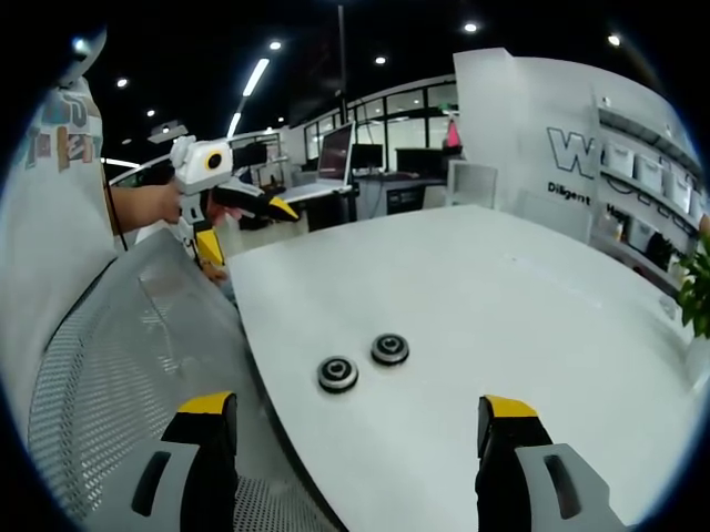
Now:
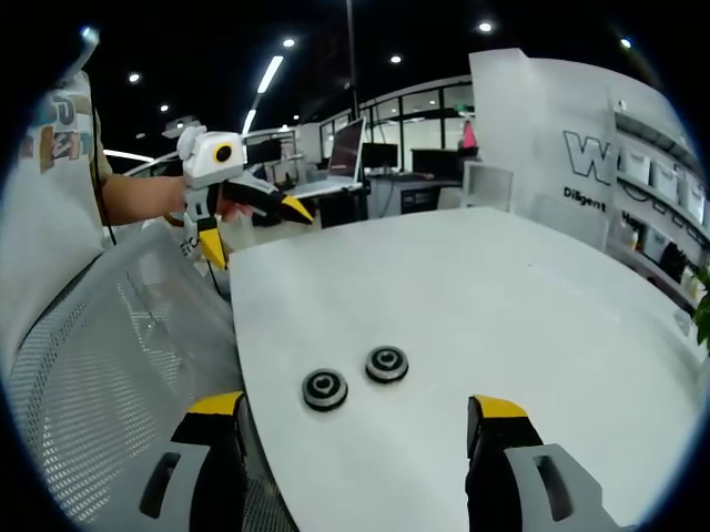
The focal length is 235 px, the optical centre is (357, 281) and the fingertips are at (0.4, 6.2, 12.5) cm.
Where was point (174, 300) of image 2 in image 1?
[185, 302]
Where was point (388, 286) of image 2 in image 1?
[385, 282]
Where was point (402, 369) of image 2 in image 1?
[404, 353]
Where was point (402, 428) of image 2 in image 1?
[409, 404]
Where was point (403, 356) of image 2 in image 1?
[404, 341]
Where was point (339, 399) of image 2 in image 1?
[352, 382]
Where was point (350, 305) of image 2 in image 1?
[351, 299]
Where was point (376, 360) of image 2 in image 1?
[381, 346]
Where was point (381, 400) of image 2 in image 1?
[387, 381]
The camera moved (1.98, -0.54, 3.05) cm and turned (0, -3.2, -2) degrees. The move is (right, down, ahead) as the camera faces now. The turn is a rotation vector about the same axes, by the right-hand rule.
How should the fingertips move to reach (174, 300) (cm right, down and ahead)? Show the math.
Same point in image 1: (185, 302)
Lens distortion: too large to triangulate
Depth ≈ 23.7 cm
Right of the camera ≈ -23.9 cm
Down from the camera ≈ 2.5 cm
Offset = (right, down, depth) - fingertips = (-23.9, 2.5, 23.7) - (0.4, 6.2, 12.5) = (-24.3, -3.7, 11.2) cm
Between the fingers? no
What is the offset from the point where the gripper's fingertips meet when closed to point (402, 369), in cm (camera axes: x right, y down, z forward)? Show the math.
Same point in image 1: (404, 353)
Lens distortion: too large to triangulate
Depth ≈ 21.5 cm
Right of the camera ≈ 4.3 cm
Down from the camera ≈ 8.6 cm
Offset = (right, down, depth) - fingertips = (4.3, 8.6, 21.5) - (0.4, 6.2, 12.5) = (3.9, 2.4, 9.0) cm
Between the fingers? no
